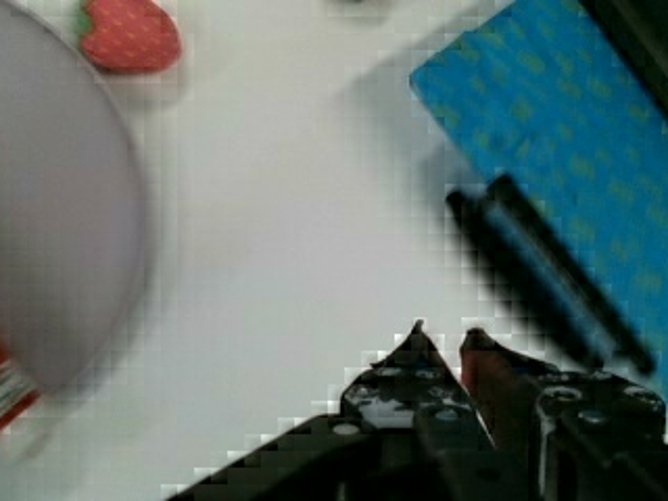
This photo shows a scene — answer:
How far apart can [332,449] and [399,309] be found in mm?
280

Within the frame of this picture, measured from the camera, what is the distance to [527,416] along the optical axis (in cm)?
12.4

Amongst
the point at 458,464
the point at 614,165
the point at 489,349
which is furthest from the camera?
the point at 614,165

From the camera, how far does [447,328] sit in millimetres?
376

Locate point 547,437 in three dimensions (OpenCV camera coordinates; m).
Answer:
(0.038, 0.033, 0.115)

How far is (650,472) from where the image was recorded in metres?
0.085

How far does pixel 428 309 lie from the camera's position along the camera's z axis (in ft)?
1.235

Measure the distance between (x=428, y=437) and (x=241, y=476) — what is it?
29 millimetres

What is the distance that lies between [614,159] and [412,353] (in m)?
0.259

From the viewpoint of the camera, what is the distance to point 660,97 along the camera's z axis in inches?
13.98

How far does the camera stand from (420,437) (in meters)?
0.104

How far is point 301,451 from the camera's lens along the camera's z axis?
3.94 inches

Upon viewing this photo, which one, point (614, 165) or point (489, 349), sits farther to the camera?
point (614, 165)

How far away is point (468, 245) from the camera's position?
0.372 m

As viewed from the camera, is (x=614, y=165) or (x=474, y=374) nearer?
(x=474, y=374)

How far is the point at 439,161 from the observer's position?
370 millimetres

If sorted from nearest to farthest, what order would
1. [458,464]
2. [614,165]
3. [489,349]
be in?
[458,464]
[489,349]
[614,165]

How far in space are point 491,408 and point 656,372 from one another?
0.846 feet

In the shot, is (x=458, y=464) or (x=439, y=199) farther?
(x=439, y=199)

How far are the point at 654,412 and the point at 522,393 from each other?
0.023m

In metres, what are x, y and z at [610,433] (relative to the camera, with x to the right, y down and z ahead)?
(0.043, 0.029, 0.103)

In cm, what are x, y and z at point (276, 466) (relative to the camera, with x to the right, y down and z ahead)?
(-0.8, 3.2, 9.5)

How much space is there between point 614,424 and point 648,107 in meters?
0.295
